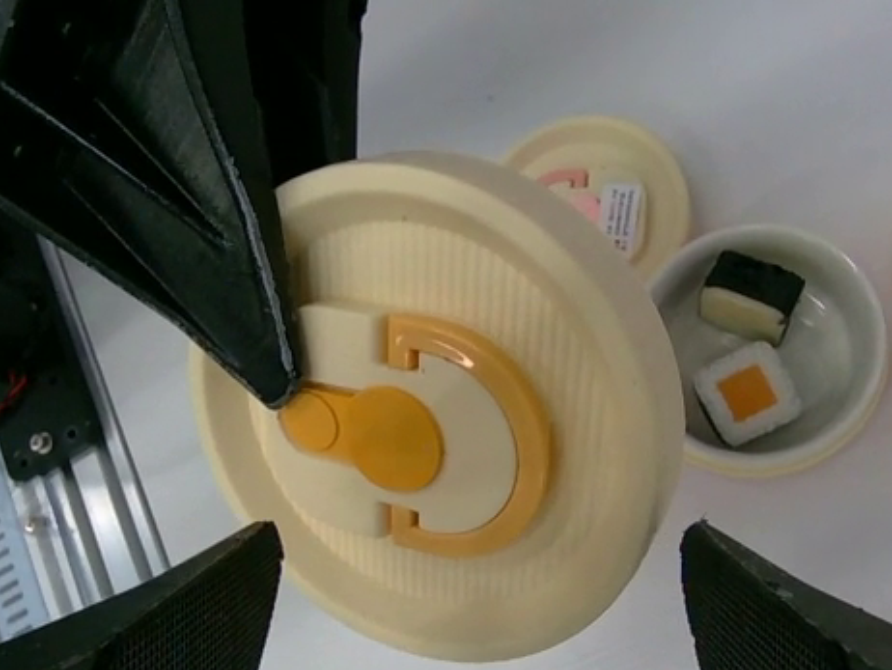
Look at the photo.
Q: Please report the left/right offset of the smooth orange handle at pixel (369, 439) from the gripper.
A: left: 23 mm
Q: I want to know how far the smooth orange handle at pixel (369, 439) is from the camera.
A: 165 mm
